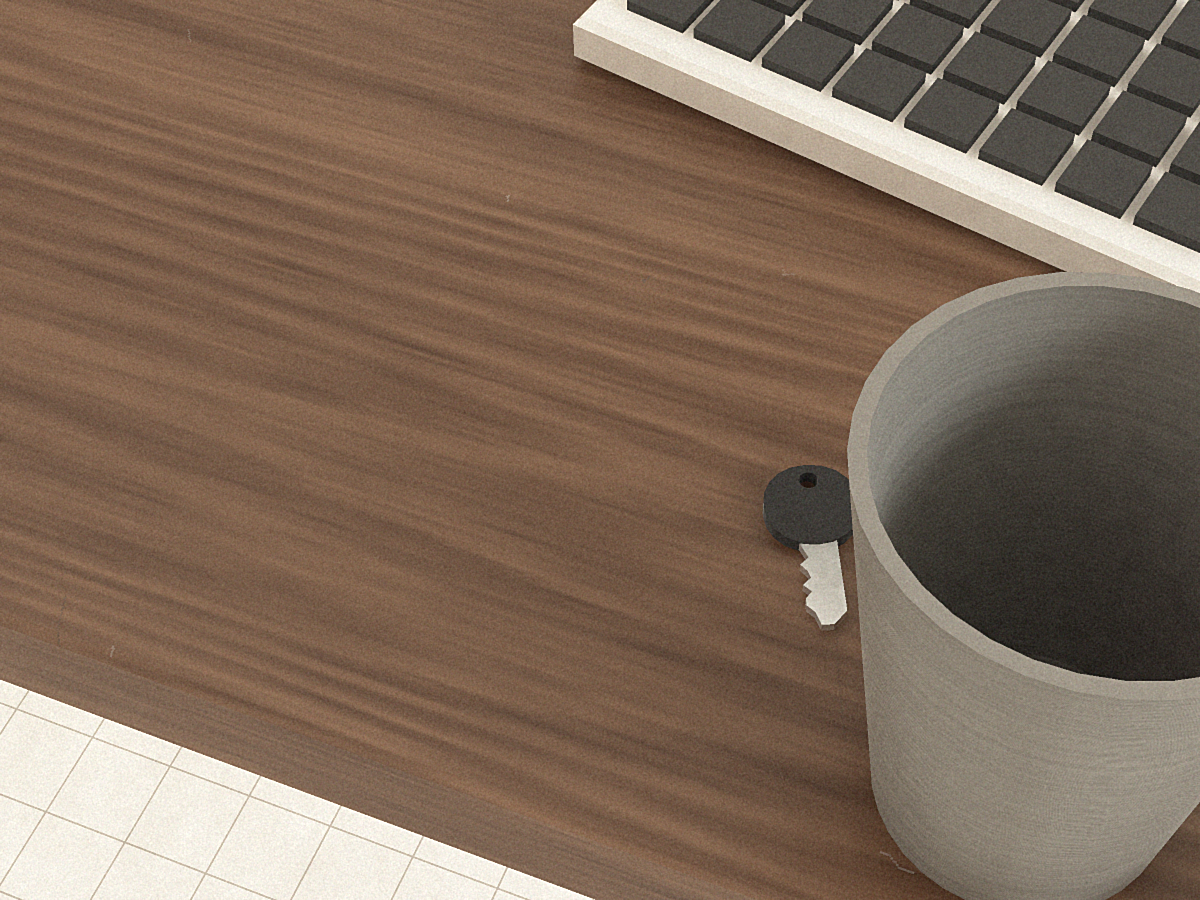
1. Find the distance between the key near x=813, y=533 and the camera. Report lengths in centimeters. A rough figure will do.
41 centimetres
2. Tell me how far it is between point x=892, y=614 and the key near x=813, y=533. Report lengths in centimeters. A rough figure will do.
11 centimetres
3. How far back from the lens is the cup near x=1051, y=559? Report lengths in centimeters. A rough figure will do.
37 centimetres
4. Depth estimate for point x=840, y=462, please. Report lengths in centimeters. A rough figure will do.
43 centimetres
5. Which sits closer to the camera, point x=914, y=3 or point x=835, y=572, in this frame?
Point x=835, y=572
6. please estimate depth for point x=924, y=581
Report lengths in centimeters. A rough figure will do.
37 centimetres
